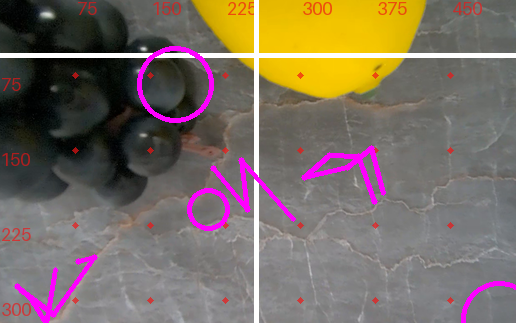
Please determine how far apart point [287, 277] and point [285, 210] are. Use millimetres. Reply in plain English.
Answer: 31 mm or so.
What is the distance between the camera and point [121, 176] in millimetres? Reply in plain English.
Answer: I'd say 103 mm.
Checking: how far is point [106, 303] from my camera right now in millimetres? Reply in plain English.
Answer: It's about 153 mm away.
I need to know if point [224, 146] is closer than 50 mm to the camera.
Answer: No
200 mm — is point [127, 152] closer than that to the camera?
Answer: Yes
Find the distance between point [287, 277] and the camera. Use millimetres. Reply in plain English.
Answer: Looks like 133 mm.
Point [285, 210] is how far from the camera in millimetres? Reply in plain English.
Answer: Estimated at 124 mm.
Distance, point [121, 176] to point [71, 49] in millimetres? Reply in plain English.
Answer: The distance is about 40 mm.
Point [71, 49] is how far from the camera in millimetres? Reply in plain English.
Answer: Somewhere near 80 mm.
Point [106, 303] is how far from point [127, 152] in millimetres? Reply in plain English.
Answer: ~97 mm
